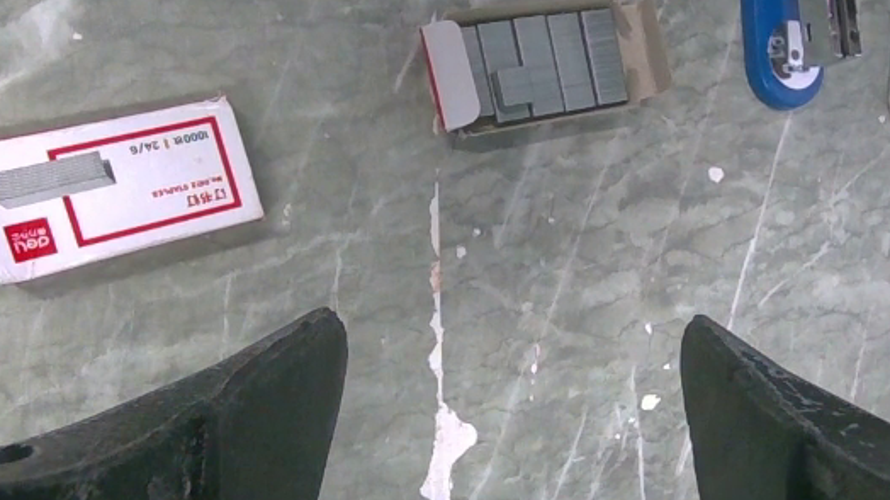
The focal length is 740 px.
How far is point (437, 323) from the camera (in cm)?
25.2
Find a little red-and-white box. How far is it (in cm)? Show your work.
Pixel: (89, 193)
Endpoints: (92, 124), (126, 252)
Size in pixels = sqrt((126 - 92)**2 + (252 - 124)**2) = 132 px
Actual size ~ 3.6 cm
Distance = focal length * actual size / size in pixels = 740 * 3.6 / 132 = 20.2 cm
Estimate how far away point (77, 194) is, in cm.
19.6
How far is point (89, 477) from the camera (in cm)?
6.8
